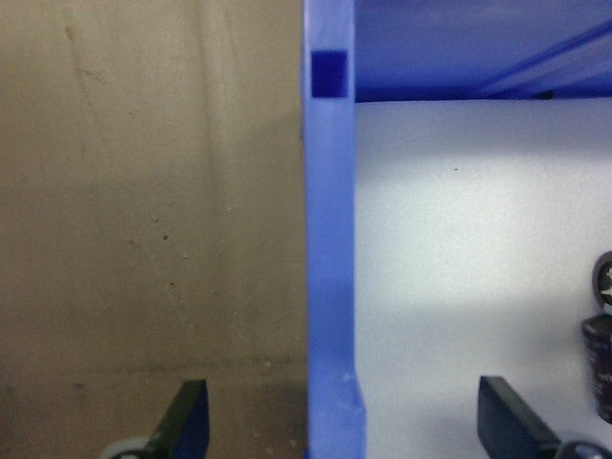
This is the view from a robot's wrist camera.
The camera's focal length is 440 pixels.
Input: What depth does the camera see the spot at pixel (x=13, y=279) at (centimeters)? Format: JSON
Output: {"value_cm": 23.9}
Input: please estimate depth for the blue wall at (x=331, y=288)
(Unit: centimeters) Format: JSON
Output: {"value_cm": 10.2}
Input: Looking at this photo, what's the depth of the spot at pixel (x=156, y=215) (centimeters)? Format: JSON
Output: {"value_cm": 23.5}
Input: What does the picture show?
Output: A robot gripper is over the edge of a blue bin with a whitish bottom, with a brown surface to the left and dark objects at the right edge.
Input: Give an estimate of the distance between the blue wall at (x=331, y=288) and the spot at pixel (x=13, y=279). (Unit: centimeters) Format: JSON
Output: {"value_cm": 21.5}
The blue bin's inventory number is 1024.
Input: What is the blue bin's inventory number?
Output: It's 1024.
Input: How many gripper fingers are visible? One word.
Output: Two
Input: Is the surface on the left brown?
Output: Yes, it's brown.
